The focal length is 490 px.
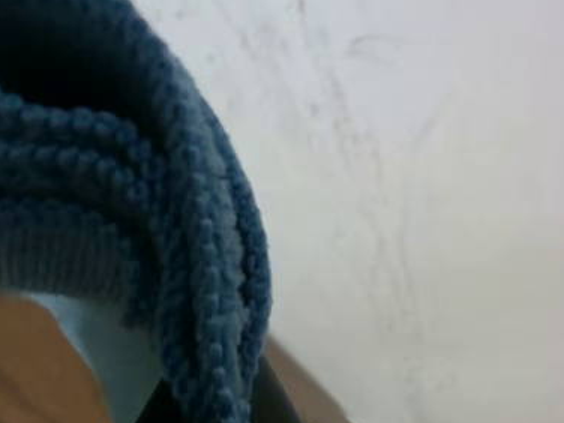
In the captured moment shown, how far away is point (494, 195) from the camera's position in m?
0.33

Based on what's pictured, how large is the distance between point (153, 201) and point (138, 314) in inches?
0.95

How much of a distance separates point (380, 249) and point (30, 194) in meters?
0.35

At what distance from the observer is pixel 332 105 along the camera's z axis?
0.28 meters

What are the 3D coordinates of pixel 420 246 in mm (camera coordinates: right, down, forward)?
(107, 27, 403)

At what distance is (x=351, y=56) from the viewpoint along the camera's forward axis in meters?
0.25

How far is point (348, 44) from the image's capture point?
9.43 inches

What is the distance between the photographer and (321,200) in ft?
1.17

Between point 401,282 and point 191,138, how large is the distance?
40.2 centimetres

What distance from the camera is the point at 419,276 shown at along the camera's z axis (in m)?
0.45

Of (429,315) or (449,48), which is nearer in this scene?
(449,48)

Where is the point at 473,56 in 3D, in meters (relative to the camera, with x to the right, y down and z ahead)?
(0.088, -0.073, 0.239)

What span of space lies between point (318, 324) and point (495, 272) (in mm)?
231

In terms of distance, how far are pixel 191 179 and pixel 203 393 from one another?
36 millimetres

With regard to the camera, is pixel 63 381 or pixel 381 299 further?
pixel 381 299

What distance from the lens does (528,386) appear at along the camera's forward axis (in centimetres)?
67.4

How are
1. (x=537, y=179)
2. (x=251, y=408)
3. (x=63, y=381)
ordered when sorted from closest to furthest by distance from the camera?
(x=251, y=408) → (x=63, y=381) → (x=537, y=179)

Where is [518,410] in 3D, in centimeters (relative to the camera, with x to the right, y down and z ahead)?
(35.0, 29.9, 79.2)

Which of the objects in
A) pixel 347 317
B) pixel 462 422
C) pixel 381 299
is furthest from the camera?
pixel 462 422

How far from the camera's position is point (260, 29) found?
233mm

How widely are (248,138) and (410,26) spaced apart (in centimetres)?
11.6

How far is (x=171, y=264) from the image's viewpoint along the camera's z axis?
84 millimetres
